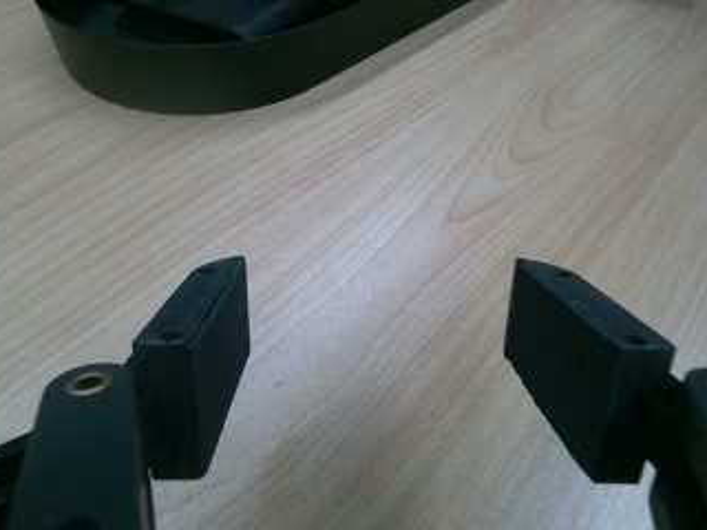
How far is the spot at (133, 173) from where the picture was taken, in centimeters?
It's roughly 18.1 centimeters from the lens.

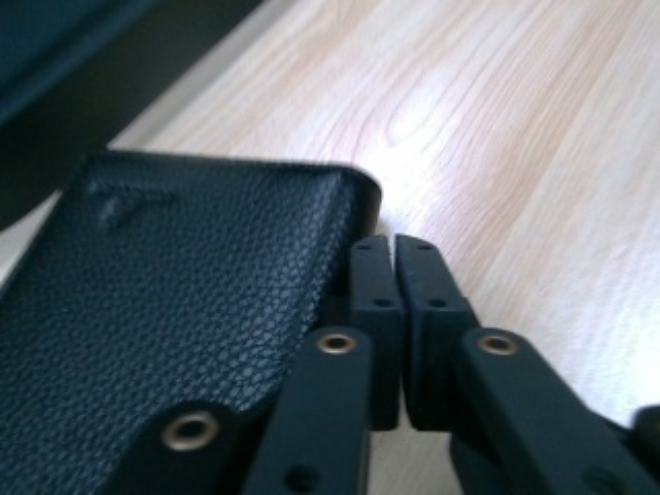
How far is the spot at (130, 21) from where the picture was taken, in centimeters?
It's roughly 15.4 centimeters from the lens.

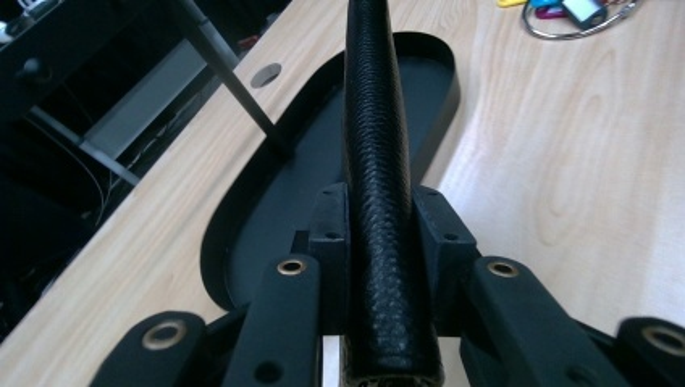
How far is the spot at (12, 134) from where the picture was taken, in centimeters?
It's roughly 133.2 centimeters from the lens.

